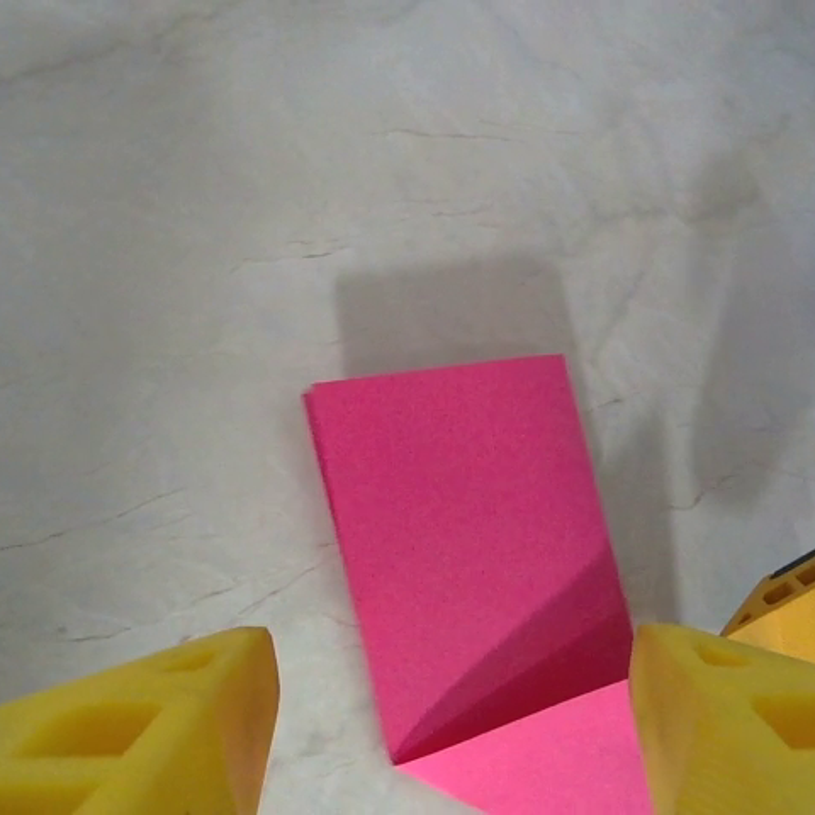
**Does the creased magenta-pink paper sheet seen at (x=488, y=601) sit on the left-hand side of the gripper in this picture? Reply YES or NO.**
NO

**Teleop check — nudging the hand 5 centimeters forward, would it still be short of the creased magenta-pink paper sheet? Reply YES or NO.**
YES

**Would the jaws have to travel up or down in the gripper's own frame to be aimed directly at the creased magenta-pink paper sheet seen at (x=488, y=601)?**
down

